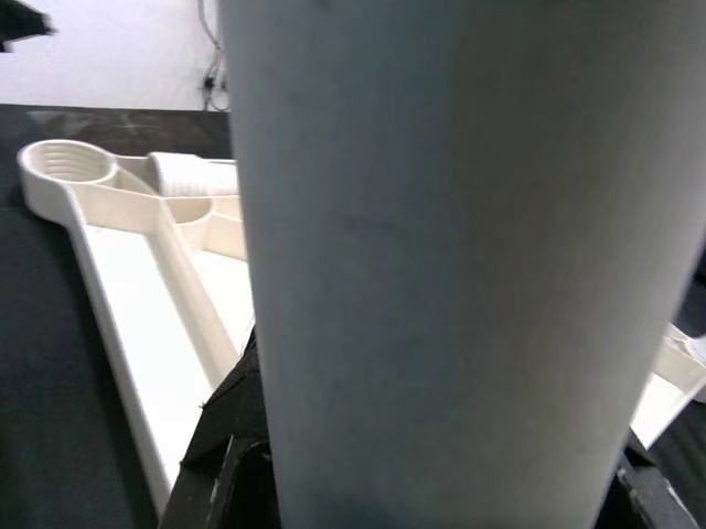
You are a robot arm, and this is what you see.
Depth-wise, how much farther is the spot at pixel (84, 353) than the spot at pixel (35, 492)?
[A] 5.9 cm
[B] 28.1 cm
[C] 12.9 cm
[D] 2.7 cm
[A] 5.9 cm
Depth-wise, how much farther is the spot at pixel (67, 244) than the spot at pixel (549, 240)?
[A] 172.3 cm
[B] 93.1 cm
[C] 27.2 cm
[D] 50.3 cm
[C] 27.2 cm
Depth-wise, how much farther is the spot at pixel (174, 229) than the spot at pixel (121, 471)?
[A] 11.2 cm
[B] 16.6 cm
[A] 11.2 cm
what depth is the spot at pixel (269, 433) at
[A] 3.5 cm
[B] 11.1 cm
[C] 6.2 cm
[C] 6.2 cm
